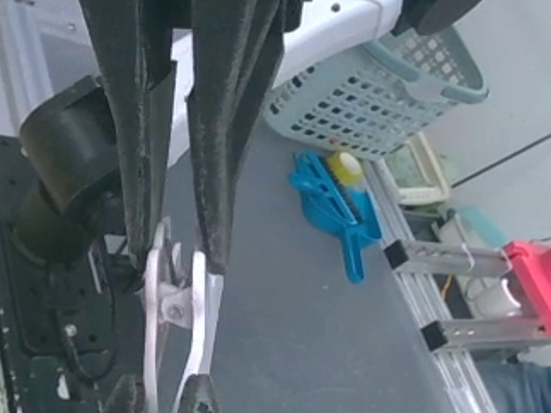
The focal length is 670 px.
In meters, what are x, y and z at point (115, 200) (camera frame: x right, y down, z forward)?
(-0.103, -0.004, 0.423)

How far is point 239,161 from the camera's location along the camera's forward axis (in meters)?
0.18

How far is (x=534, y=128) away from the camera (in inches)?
100.51

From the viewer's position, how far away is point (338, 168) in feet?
2.88

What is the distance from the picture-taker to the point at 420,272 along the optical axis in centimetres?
86.3

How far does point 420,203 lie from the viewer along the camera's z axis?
8.093 ft

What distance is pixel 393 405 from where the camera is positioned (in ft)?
2.24

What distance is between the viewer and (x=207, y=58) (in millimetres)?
158

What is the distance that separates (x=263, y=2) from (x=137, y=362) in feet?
1.26

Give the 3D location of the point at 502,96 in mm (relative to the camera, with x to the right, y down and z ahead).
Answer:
(849, -407, 2656)

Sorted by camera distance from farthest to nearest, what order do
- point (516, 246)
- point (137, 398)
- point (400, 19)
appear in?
point (516, 246), point (400, 19), point (137, 398)

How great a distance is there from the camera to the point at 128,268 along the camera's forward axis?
55.2 centimetres

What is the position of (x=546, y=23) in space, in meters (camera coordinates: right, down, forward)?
(0.981, -0.660, 2.606)

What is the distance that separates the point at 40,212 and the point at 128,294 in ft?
0.37

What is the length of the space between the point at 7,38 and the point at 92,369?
1.142ft

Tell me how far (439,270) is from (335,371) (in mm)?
297

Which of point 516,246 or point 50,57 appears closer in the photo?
point 50,57

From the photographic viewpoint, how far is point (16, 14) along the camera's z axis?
2.170 feet

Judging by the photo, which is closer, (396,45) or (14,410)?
(14,410)

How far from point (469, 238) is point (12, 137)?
218.0cm

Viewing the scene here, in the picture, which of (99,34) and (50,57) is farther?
(50,57)

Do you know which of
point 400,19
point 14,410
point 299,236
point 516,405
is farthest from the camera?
point 516,405

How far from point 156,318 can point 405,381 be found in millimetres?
598
